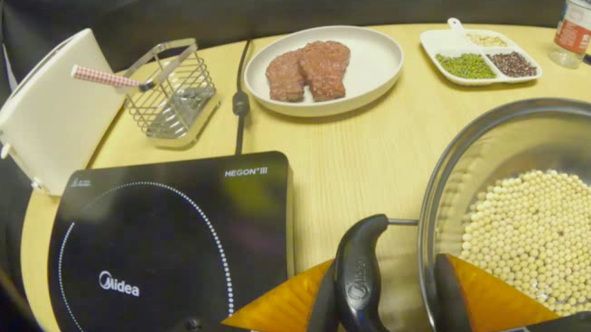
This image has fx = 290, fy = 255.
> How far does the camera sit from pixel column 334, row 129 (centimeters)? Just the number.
28.7
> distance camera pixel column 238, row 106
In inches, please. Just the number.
11.6
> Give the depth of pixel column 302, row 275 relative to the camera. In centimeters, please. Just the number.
13.1
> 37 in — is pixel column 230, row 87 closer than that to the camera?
yep
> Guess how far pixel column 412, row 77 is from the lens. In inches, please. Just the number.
12.4
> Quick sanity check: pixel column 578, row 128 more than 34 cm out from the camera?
nope
